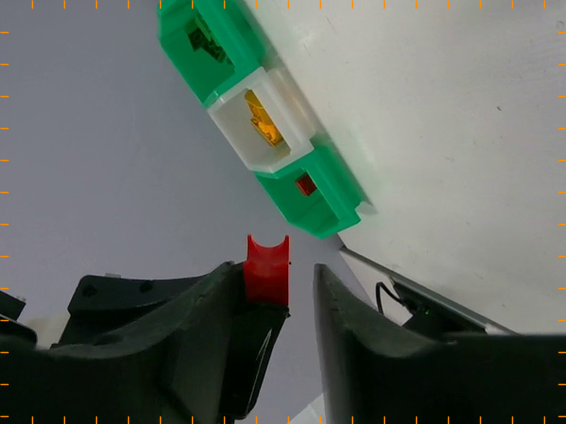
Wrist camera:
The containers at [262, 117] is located 39.1 cm from the end effector's fingertips.
